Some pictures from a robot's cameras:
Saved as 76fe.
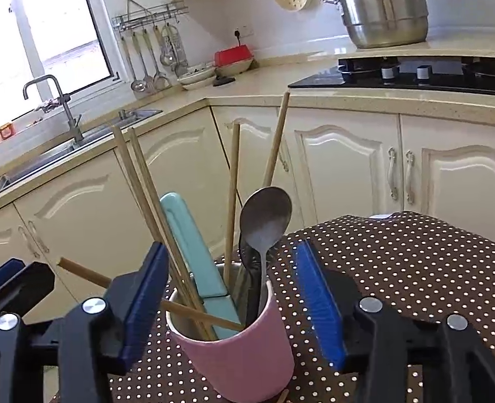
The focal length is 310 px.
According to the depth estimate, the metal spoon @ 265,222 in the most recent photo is 18.1 centimetres from the camera.
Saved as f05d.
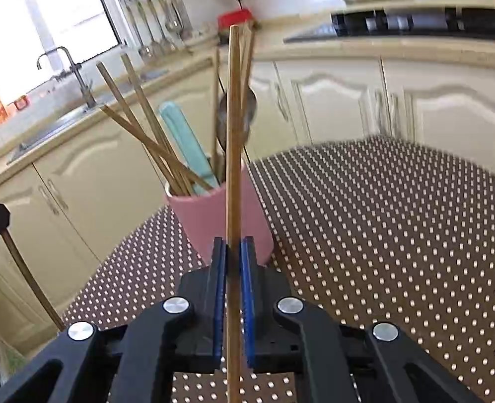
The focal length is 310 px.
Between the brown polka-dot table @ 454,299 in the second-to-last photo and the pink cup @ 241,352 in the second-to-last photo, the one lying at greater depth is the brown polka-dot table.
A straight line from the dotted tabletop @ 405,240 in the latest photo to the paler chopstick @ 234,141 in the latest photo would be 23.3 centimetres long.
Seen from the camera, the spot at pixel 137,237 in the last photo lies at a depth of 42.0 centimetres.
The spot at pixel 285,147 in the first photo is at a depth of 86.2 centimetres.
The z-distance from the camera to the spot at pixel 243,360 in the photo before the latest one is 16.9 centimetres.
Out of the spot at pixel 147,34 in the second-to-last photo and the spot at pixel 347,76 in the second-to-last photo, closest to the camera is the spot at pixel 347,76 in the second-to-last photo.
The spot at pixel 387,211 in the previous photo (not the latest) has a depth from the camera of 66.8 centimetres.
